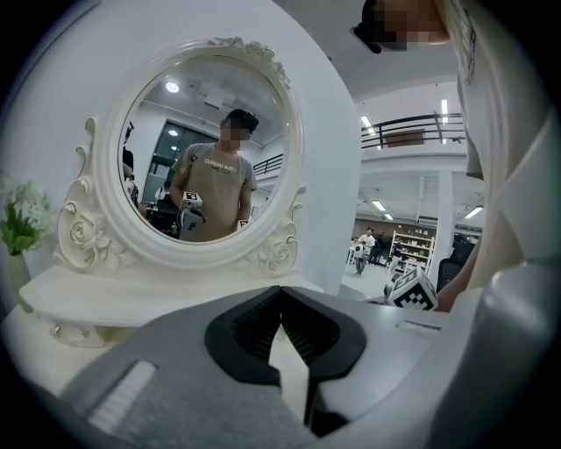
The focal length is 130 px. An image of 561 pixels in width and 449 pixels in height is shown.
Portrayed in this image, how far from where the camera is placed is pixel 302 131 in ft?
1.352

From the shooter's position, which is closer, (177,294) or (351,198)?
(177,294)

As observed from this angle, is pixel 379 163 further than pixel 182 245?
Yes

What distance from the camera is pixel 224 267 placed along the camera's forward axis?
12.78 inches

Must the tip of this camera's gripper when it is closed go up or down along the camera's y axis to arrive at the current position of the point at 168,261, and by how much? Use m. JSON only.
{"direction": "down", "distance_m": 0.032}

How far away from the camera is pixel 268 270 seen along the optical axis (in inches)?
16.23

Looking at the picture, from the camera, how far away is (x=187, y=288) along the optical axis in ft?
0.837

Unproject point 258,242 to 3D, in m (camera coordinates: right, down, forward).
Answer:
(-0.064, 0.056, 0.365)

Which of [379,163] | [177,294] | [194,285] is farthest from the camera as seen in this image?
[379,163]

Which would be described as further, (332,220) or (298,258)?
(332,220)

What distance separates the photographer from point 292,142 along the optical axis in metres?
0.414

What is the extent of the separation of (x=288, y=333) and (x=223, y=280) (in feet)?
0.964

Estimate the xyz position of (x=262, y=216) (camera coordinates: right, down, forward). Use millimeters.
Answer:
(-52, -18, 373)

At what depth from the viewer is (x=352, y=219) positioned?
0.869m

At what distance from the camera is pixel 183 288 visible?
25.0 centimetres

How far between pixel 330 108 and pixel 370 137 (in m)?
3.250

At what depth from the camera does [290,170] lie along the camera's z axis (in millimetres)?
418

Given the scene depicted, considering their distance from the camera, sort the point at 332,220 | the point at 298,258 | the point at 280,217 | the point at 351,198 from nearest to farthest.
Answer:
the point at 280,217
the point at 298,258
the point at 332,220
the point at 351,198

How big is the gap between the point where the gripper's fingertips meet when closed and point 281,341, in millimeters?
290

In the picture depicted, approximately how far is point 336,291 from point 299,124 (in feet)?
3.361

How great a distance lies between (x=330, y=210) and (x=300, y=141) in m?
0.382

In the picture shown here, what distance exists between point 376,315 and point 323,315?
0.098 ft

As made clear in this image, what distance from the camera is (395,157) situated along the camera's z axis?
2014mm

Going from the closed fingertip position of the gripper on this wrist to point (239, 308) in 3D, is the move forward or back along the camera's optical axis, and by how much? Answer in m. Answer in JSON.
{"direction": "back", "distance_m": 0.040}

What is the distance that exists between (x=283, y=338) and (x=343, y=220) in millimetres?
698

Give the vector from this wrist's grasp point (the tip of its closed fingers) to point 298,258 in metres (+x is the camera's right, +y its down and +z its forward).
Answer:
(0.066, 0.097, 0.432)

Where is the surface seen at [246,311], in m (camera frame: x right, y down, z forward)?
(-0.020, 0.052, 0.067)
